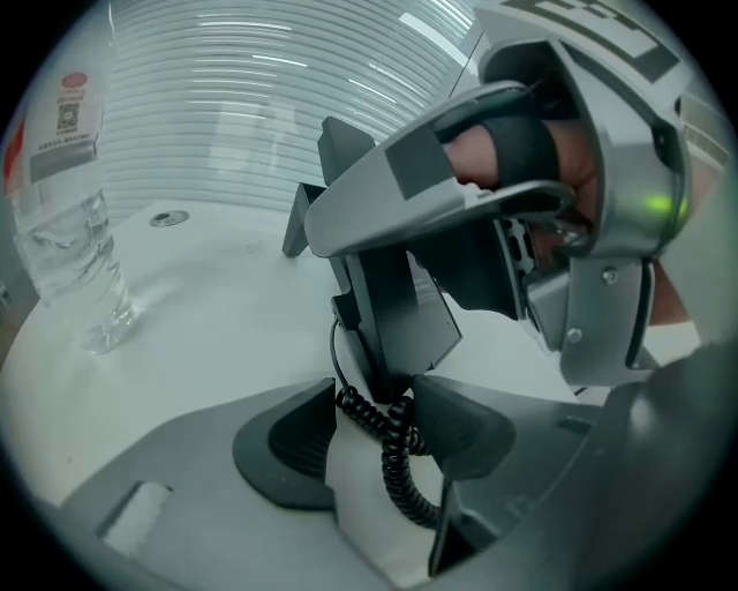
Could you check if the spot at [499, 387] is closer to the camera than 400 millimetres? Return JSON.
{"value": true}

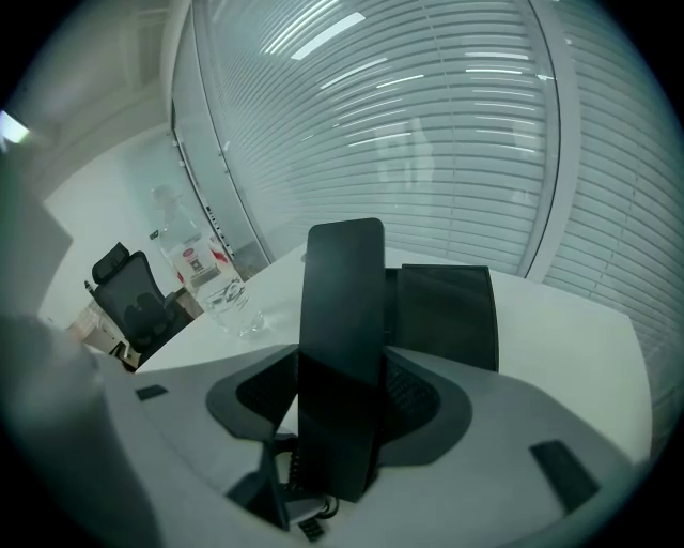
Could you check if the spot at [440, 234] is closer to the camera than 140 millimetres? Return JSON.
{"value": false}

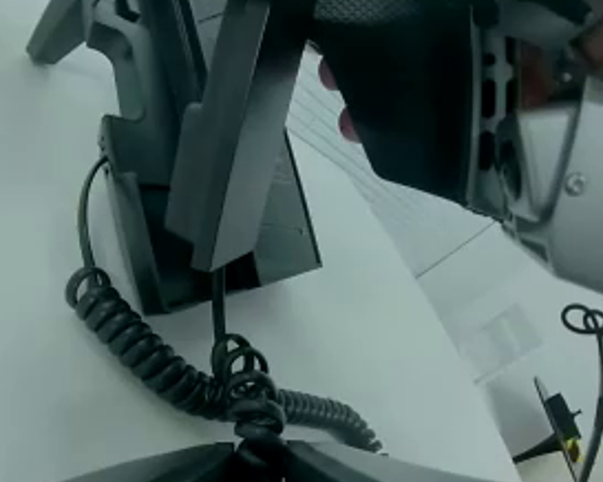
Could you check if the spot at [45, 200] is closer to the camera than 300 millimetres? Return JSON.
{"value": true}

